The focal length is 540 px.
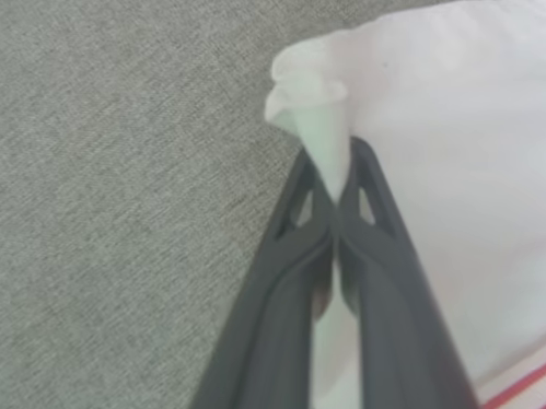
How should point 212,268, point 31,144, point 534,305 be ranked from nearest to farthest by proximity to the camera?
1. point 534,305
2. point 212,268
3. point 31,144

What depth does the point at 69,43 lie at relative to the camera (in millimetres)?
204

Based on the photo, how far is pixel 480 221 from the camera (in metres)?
0.154

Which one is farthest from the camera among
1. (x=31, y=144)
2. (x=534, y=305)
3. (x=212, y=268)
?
(x=31, y=144)

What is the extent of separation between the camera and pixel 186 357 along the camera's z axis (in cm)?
18.0

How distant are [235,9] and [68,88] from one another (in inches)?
2.63

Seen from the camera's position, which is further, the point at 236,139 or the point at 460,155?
the point at 236,139

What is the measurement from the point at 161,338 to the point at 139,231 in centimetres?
3.5

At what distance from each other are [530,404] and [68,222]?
0.512ft

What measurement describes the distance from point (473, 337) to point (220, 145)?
0.328 ft

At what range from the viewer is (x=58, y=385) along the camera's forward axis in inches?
7.41

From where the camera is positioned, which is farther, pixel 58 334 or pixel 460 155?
pixel 58 334

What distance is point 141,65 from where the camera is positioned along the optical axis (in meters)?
0.195

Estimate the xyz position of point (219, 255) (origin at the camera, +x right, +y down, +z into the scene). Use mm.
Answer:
(-16, 16, 180)

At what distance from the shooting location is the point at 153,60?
194 mm

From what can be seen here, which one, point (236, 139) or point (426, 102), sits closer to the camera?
point (426, 102)

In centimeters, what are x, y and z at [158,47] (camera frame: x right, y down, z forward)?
(-4.1, -5.7, 19.5)

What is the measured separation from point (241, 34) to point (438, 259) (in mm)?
103

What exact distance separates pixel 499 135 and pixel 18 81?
0.566 ft

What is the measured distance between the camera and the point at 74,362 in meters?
0.188

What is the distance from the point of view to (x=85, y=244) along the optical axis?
0.628 ft

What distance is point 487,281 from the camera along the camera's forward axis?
15.4cm

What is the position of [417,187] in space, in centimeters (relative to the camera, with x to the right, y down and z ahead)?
(4.3, -0.5, 15.6)
